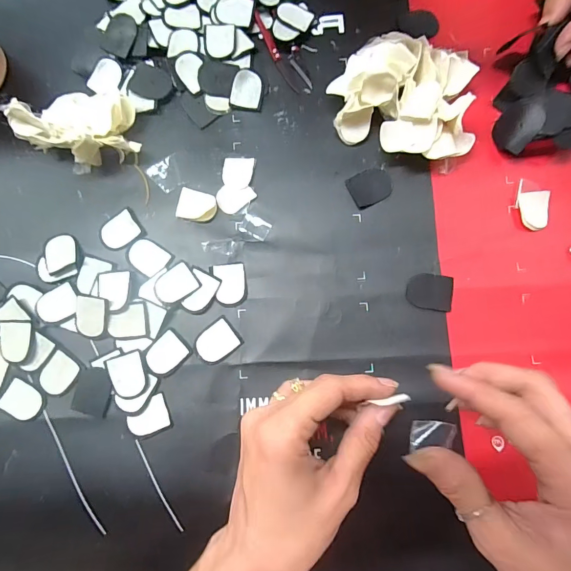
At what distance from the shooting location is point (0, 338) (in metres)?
0.290

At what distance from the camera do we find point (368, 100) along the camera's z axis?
11.35 inches

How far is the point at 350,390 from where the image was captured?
0.204 meters

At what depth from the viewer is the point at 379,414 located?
21.7 cm

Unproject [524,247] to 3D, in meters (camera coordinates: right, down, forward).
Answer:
(0.187, -0.030, 0.296)

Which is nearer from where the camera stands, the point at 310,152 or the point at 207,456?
the point at 207,456

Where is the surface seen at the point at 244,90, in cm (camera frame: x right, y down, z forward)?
(-3.5, -16.4, 31.8)

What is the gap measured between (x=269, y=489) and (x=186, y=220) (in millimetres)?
206

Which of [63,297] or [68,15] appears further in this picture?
[68,15]

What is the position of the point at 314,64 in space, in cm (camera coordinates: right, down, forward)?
(2.5, -19.1, 32.7)

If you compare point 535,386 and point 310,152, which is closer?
point 535,386

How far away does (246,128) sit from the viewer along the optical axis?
320 millimetres

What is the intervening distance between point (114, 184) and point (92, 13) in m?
0.155

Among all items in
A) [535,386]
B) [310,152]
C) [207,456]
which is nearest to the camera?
[535,386]

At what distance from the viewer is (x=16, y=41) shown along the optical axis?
0.336 meters

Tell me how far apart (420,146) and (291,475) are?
0.241 meters

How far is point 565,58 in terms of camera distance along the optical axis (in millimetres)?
297

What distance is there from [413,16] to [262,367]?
1.078 feet

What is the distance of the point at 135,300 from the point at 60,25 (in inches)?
10.06

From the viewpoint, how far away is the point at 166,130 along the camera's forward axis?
1.046ft

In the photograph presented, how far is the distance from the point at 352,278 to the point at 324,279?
2.2 centimetres

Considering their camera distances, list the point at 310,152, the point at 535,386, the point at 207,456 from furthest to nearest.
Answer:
the point at 310,152, the point at 207,456, the point at 535,386

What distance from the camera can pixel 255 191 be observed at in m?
0.309
